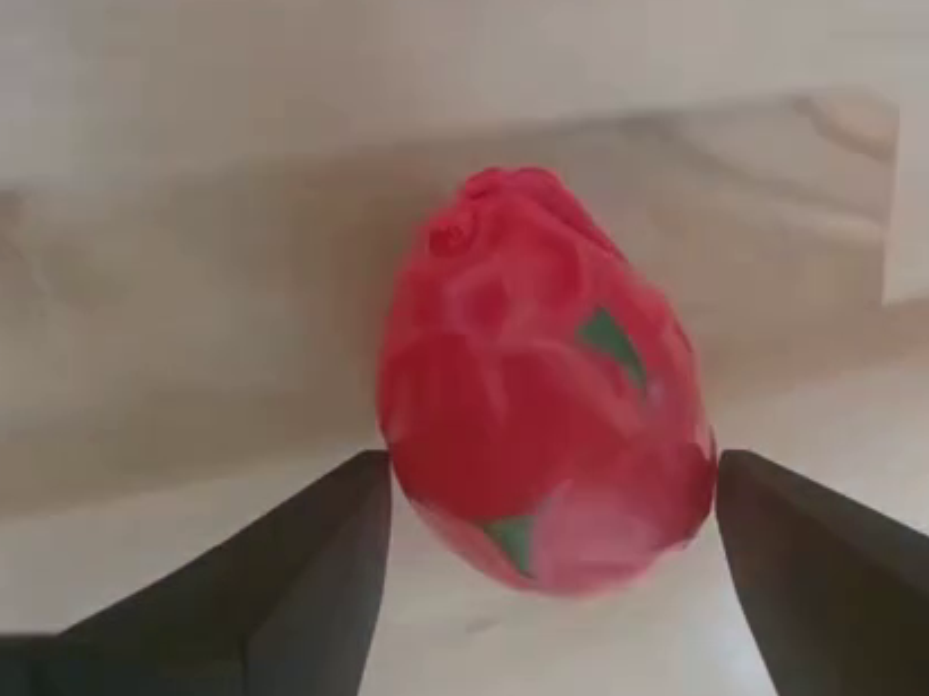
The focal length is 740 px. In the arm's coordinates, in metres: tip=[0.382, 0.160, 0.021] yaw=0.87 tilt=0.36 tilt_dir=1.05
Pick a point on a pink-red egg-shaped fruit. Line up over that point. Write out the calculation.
Pink-red egg-shaped fruit: at (543, 378)
Going straight down, the gripper lands at: (569, 474)
Error right in the image ≈ -0.008 m
Error up in the image ≈ 0.018 m
Image right, in the arm's axes = (cos(yaw), sin(yaw)) = (cos(0.87), sin(0.87)) = (0.645, 0.764)
Image up, in the arm's axes = (-sin(yaw), cos(yaw)) = (-0.764, 0.645)
Move = error right * image right + error up * image up = -0.008 * (0.645, 0.764) + 0.018 * (-0.764, 0.645) = (-0.019, 0.005) m
Goal = tip + move = (0.382, 0.160) + (-0.019, 0.005) = (0.363, 0.165) m
Length of the move = sqrt((-0.019)^2 + 0.005^2) = 0.01965 m
Lined up already (within 0.02 m)? 0.01965 < 0.02, so yes
